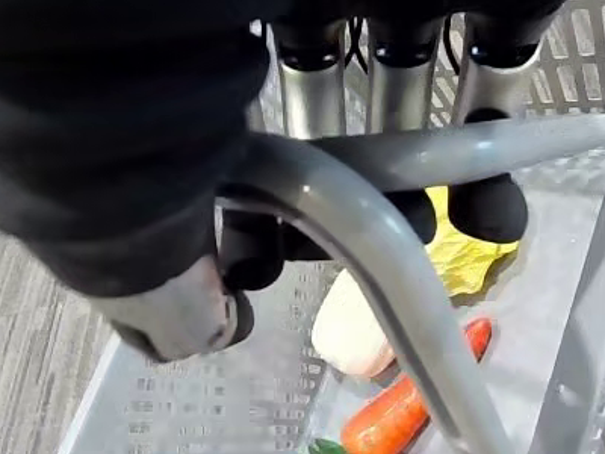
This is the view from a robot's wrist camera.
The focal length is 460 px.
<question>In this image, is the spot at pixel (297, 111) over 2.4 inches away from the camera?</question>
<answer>Yep</answer>
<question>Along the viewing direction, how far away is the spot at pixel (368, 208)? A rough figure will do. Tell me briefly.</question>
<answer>Its depth is about 3 inches.</answer>
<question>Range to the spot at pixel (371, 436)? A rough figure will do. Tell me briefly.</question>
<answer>Approximately 14 inches.</answer>
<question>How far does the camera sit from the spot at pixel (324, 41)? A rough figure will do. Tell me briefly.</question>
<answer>I'd estimate 4 inches.</answer>
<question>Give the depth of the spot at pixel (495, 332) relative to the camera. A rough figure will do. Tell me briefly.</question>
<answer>That's 15 inches.</answer>
